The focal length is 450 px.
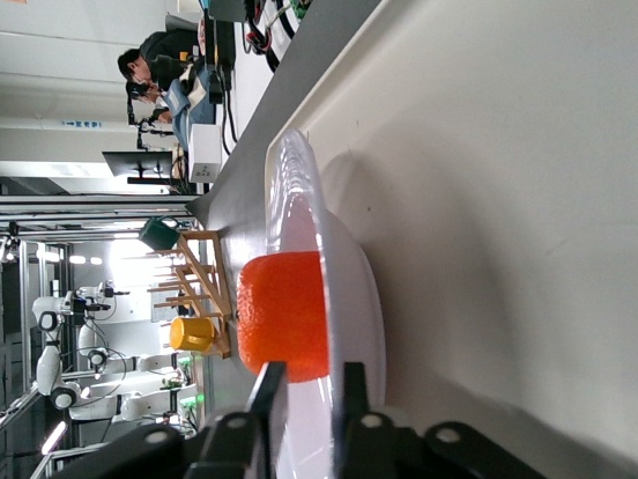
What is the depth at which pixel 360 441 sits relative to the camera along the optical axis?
10.7 cm

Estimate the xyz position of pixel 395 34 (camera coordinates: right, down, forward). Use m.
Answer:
(0.034, -0.092, 0.198)

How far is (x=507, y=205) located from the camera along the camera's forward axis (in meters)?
0.135

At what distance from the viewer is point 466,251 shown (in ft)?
0.507

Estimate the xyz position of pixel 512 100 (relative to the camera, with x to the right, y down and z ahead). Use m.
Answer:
(0.058, -0.042, 0.132)

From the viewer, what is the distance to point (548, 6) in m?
0.118

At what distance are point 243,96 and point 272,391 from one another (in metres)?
0.637

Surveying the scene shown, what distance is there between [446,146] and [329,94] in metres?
0.131

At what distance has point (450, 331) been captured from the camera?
0.540ft

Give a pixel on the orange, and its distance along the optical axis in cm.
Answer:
(283, 316), 19.9 cm

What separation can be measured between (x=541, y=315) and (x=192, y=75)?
3.855ft

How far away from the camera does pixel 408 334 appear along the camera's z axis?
0.194m

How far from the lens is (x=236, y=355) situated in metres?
0.790

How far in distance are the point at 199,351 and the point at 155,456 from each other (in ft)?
2.800

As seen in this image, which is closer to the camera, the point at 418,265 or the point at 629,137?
the point at 629,137

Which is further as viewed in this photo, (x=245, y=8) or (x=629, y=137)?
(x=245, y=8)

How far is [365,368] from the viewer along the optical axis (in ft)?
0.530

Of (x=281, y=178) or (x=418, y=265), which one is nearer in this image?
(x=418, y=265)

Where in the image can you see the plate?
(306, 199)
